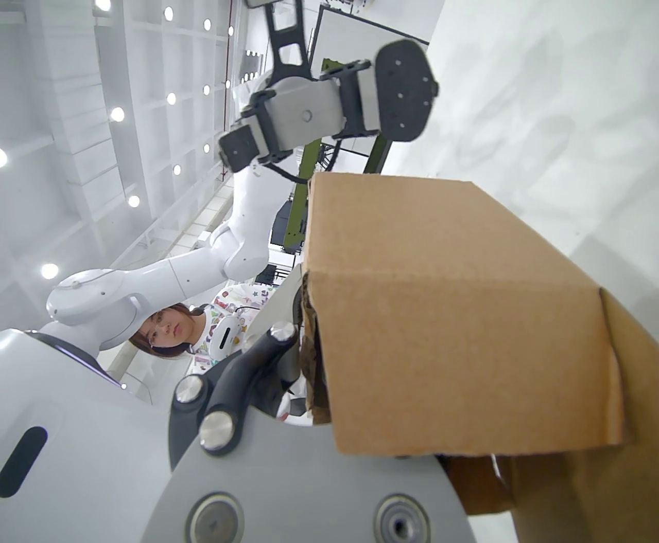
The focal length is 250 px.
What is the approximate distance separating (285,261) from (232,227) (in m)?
4.230

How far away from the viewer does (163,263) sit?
17.54 inches

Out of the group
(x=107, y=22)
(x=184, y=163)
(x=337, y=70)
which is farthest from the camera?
(x=184, y=163)

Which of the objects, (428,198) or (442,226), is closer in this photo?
(442,226)

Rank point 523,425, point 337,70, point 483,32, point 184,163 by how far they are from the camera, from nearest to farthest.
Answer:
point 523,425 < point 337,70 < point 483,32 < point 184,163

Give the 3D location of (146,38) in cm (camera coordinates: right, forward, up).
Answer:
(-288.6, 352.1, 345.8)

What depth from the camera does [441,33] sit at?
1.076 feet

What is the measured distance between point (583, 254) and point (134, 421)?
50.7cm

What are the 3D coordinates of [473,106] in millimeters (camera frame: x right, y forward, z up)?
(153, 248, 158)

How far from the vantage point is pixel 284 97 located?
0.178m

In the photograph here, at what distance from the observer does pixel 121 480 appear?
256 millimetres

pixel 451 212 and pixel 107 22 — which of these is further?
pixel 107 22

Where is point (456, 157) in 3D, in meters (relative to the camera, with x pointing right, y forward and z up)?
(0.142, 0.266, 0.109)

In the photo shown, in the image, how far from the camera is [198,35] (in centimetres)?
425.1

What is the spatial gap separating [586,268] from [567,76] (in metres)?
0.133

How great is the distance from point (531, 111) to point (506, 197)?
67 mm

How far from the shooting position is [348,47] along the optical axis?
3.500 feet

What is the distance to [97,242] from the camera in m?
3.807

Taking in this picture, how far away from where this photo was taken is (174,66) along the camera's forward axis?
4.106 meters

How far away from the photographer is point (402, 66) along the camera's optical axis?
5.64 inches

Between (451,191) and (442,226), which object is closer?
(442,226)

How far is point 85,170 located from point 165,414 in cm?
491.9

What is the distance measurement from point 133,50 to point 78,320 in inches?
204.18
